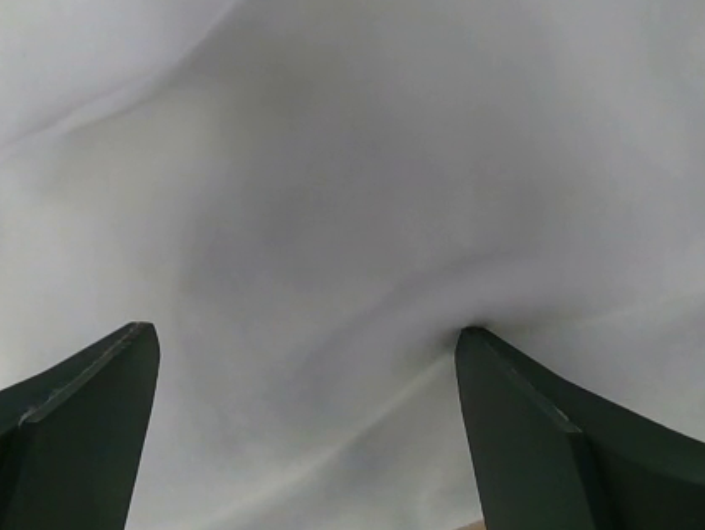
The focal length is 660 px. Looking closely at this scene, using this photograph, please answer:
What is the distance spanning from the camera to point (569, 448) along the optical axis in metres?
0.088

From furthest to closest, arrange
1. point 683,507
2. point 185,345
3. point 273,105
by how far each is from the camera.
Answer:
point 185,345 > point 273,105 > point 683,507

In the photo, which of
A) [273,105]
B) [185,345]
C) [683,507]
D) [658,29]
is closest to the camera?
[683,507]

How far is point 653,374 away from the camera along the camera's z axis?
0.481 feet

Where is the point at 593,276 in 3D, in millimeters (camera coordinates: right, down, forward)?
(52, 3, 144)

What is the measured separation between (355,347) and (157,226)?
2.32 inches

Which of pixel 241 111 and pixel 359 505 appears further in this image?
pixel 359 505

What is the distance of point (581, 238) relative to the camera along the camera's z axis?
0.143 metres

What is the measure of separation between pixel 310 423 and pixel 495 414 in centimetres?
6.1

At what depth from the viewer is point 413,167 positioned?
14.7cm

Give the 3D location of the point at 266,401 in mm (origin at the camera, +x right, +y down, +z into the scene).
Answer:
(-23, 36, 171)

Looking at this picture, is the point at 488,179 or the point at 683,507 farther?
the point at 488,179

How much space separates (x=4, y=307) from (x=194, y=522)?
0.083 metres

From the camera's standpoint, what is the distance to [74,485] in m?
0.099

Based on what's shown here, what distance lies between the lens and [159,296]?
171mm

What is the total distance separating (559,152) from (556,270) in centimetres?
2.5

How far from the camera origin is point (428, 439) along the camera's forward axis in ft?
0.535

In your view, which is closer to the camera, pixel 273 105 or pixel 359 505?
pixel 273 105

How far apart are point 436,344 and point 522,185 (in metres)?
0.041

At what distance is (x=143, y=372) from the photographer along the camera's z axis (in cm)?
13.8

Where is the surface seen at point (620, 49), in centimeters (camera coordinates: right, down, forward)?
(5.2, -4.2, 13.2)

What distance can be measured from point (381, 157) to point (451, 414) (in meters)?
0.064

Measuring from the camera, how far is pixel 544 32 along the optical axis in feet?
0.441
